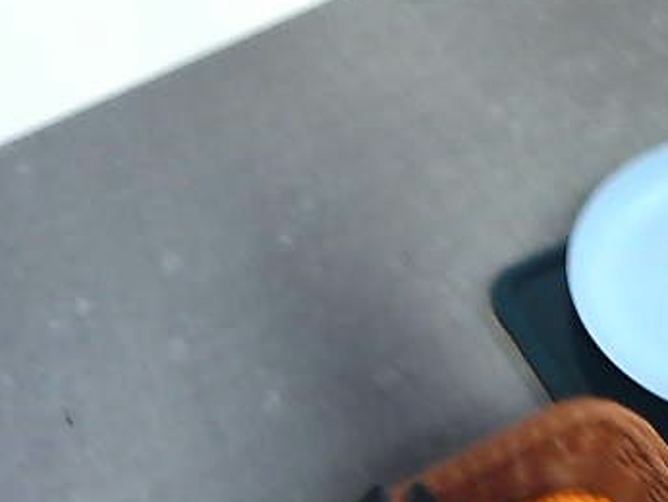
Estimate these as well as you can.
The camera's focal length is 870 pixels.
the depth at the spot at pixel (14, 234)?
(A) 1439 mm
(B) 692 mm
(B) 692 mm
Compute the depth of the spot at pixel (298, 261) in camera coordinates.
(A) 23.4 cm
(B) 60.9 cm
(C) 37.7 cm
(B) 60.9 cm
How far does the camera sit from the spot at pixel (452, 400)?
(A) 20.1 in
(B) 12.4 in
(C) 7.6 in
(A) 20.1 in
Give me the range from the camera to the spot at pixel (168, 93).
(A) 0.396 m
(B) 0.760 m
(B) 0.760 m
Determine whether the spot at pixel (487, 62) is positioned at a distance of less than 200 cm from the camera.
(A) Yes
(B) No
(A) Yes
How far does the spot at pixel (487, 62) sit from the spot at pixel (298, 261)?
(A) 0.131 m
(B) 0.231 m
(B) 0.231 m
